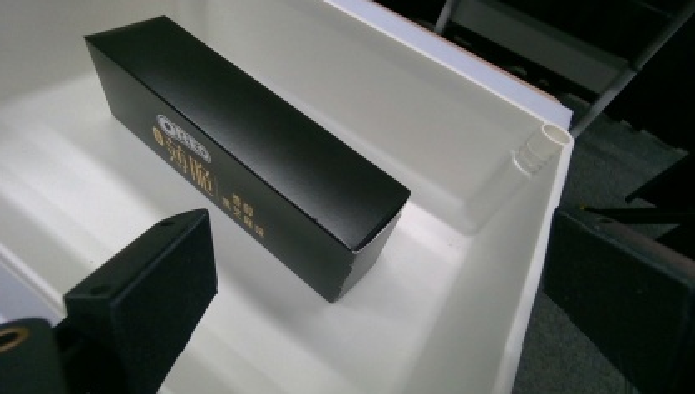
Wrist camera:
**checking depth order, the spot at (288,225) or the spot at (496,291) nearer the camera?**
the spot at (496,291)

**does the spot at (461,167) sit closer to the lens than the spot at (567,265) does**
no

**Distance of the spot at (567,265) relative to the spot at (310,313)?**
12.9 centimetres

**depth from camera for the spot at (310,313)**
18.2 centimetres

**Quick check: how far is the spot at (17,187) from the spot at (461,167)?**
25.5 centimetres

